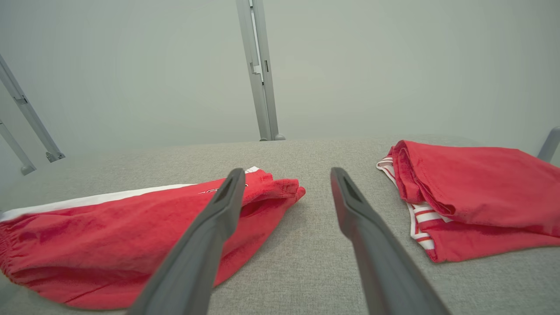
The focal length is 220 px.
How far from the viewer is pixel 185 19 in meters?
0.651

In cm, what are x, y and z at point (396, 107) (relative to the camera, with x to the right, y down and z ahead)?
(38.8, -16.3, 70.9)

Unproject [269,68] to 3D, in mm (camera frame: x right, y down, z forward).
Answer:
(-31, -290, 705)

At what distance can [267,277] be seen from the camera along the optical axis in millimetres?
207

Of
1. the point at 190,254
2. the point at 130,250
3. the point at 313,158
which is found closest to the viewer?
the point at 190,254

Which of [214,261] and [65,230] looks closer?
[214,261]

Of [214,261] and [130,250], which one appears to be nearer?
[214,261]

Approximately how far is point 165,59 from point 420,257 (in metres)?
0.847

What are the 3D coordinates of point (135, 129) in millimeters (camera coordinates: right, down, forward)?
(-587, -110, 872)

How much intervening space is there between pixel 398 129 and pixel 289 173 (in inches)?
22.63

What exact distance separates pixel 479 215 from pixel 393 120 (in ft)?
1.947

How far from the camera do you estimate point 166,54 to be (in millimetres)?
710

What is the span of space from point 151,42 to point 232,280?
0.791 meters

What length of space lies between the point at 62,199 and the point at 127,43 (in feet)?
1.926

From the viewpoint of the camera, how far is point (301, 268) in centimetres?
21.1

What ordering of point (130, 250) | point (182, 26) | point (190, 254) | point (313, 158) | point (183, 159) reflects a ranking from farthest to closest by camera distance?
point (182, 26)
point (183, 159)
point (313, 158)
point (130, 250)
point (190, 254)

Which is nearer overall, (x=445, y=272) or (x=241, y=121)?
(x=445, y=272)

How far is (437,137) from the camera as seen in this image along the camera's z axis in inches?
17.59

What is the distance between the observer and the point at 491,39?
57.5 centimetres

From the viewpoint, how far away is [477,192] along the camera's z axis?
0.769 ft

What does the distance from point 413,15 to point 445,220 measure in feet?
2.018

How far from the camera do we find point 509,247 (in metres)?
0.197

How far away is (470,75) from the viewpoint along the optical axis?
63.0 cm
